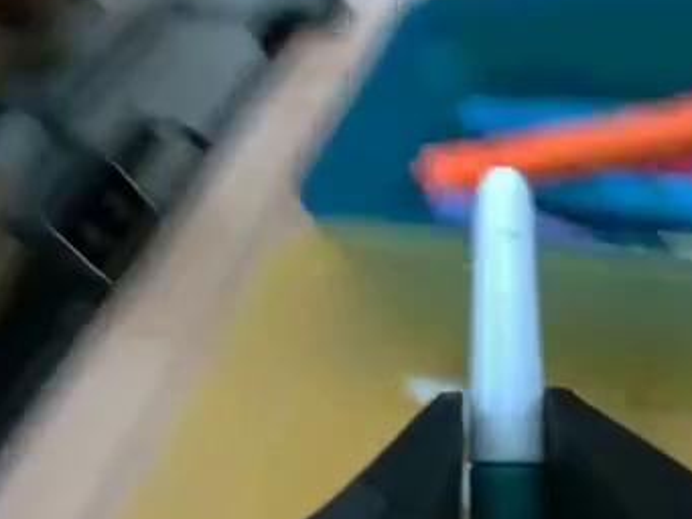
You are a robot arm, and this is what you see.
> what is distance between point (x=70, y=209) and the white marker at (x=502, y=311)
0.229 m
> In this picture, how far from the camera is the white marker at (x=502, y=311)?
0.106 m
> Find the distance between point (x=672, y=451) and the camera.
0.184 m
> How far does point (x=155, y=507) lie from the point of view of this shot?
0.205 m
